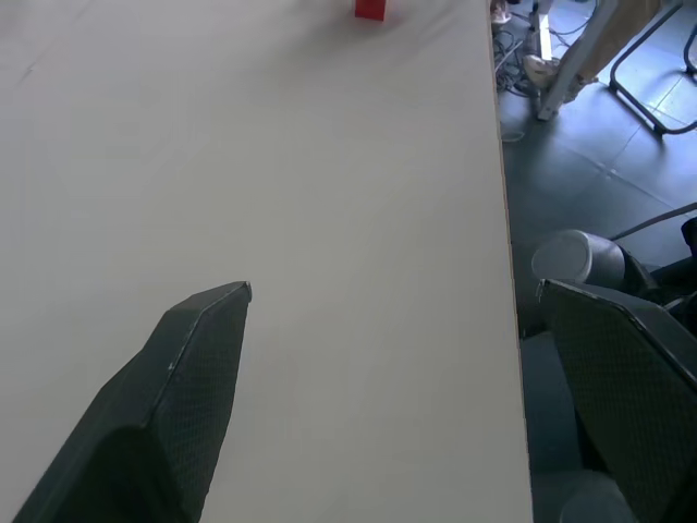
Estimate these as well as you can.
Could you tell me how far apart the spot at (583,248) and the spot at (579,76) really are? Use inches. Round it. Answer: about 41 in
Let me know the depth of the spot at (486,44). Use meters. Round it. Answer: about 0.40 m
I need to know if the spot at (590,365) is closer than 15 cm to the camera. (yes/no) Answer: yes
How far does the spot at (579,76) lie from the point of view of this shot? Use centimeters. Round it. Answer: about 116 cm
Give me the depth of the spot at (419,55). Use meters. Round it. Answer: about 0.39 m
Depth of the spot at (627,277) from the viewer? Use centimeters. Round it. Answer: about 39 cm
